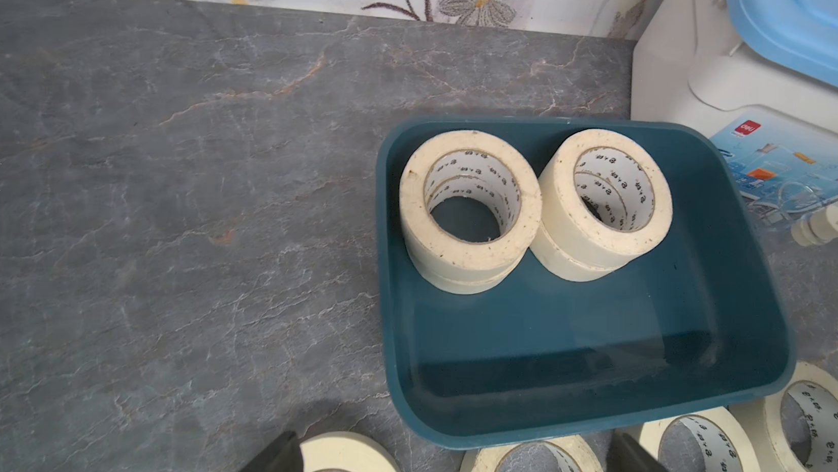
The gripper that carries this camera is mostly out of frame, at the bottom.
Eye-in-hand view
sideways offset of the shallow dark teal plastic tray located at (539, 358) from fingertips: 8.2 centimetres to the right
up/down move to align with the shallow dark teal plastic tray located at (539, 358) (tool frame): 13.1 centimetres down
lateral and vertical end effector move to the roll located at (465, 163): 1.2 centimetres to the right and 2.3 centimetres up
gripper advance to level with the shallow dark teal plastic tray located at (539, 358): 18.0 centimetres
